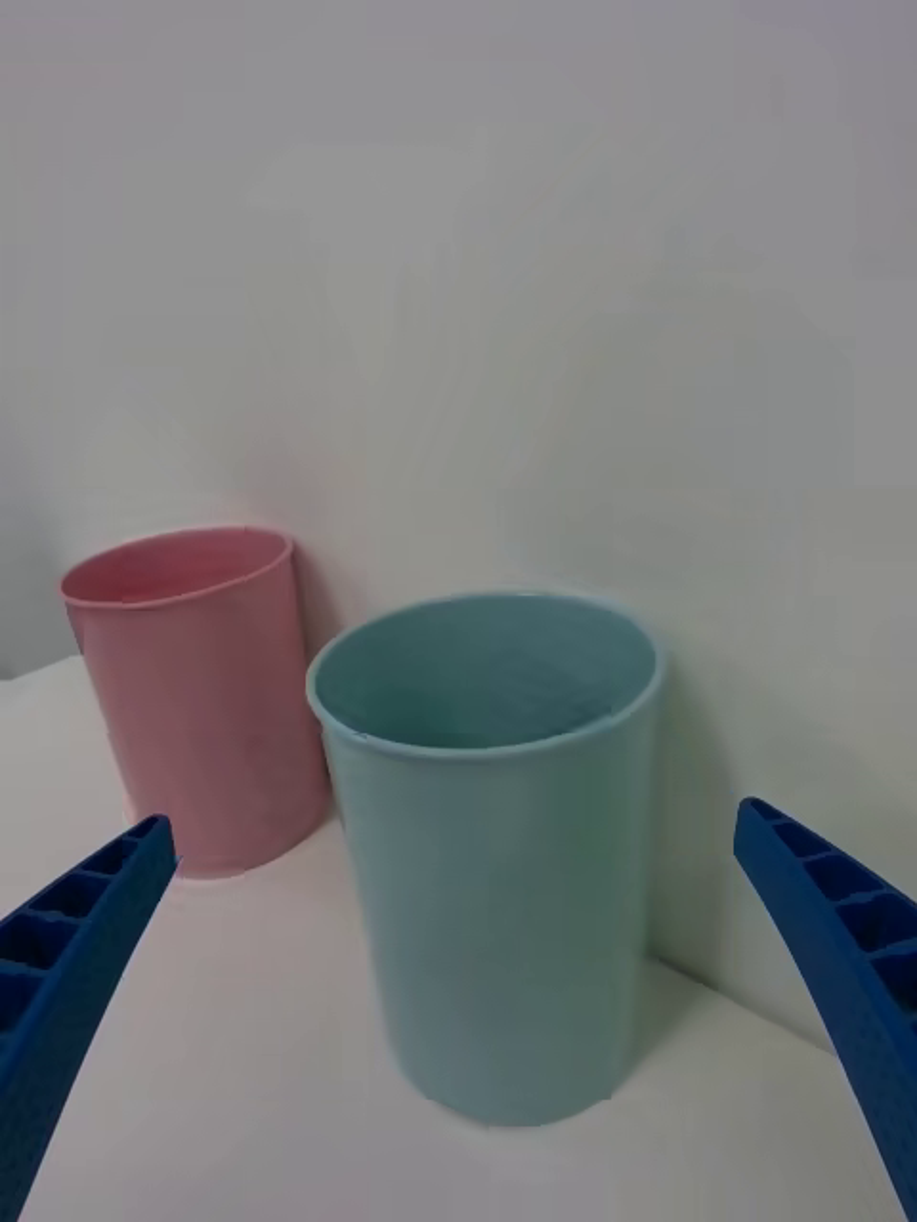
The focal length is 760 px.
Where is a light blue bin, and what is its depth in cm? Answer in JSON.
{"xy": [491, 799], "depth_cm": 28.9}
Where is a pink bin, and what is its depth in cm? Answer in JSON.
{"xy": [199, 673], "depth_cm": 49.9}
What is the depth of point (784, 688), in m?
0.342
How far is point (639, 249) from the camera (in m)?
0.320
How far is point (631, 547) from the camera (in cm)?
37.3
